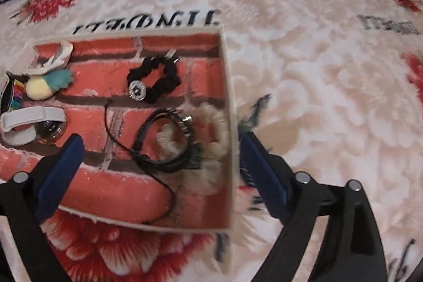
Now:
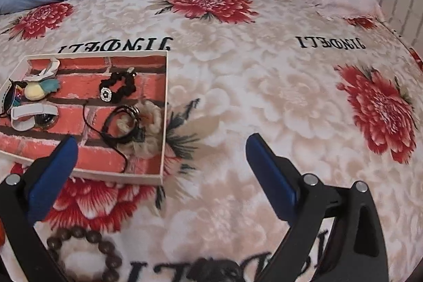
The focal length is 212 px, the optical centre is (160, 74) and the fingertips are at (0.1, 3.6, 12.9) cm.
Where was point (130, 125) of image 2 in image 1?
[178, 141]
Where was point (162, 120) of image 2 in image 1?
[229, 133]
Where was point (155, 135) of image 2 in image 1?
[219, 158]
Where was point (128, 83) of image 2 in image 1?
[168, 74]
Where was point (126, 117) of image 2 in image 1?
[171, 128]
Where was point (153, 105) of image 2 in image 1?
[213, 110]
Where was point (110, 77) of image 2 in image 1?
[143, 65]
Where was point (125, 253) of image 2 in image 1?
out of view
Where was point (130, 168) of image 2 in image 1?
[178, 207]
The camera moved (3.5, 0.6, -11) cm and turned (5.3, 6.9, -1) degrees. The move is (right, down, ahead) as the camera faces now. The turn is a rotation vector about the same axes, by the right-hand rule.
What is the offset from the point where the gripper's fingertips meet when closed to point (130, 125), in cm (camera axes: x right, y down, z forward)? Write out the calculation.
In image 1: (178, 141)
Lens distortion: small
Corrected for the turn = (178, 141) rotated by (-5.3, -6.9, 1) degrees = (151, 163)
Disparity in y = 163 - 125 = 38 px
Pixels from centre = 163 - 74 = 89 px
Depth = (focal length · move down - pixels from centre · move ahead) / disparity = (212 · 0.6 - 89 · (-11)) / 38 = (127.2 - (-979)) / 38 = 1106.2 / 38 = 29.1 cm
Right of the camera ≈ -4.3 cm
Down from the camera ≈ 7.3 cm
Offset = (right, down, depth) - fingertips = (-4.3, 7.3, 29.1) - (0.1, 3.6, 12.9) = (-4.4, 3.7, 16.2) cm
Between the fingers? no
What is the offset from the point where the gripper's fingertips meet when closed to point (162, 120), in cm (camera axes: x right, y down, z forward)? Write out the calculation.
In image 1: (229, 133)
Lens distortion: too large to triangulate
Depth ≈ 28.2 cm
Right of the camera ≈ 0.2 cm
Down from the camera ≈ 6.3 cm
Offset = (right, down, depth) - fingertips = (0.2, 6.3, 28.2) - (0.1, 3.6, 12.9) = (0.1, 2.7, 15.3) cm
Between the fingers? no
